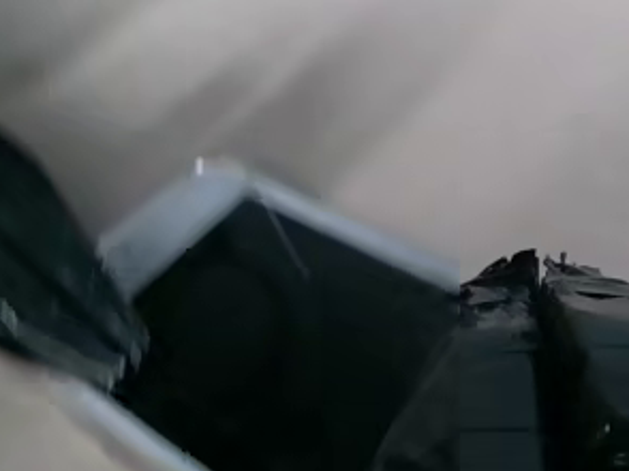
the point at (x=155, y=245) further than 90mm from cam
yes
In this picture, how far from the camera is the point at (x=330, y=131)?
19cm.
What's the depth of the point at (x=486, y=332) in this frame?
Around 8cm.
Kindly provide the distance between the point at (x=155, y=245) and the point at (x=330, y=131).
Close to 5cm.
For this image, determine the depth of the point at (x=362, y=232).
It's roughly 17cm from the lens.
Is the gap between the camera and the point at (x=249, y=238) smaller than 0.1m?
no
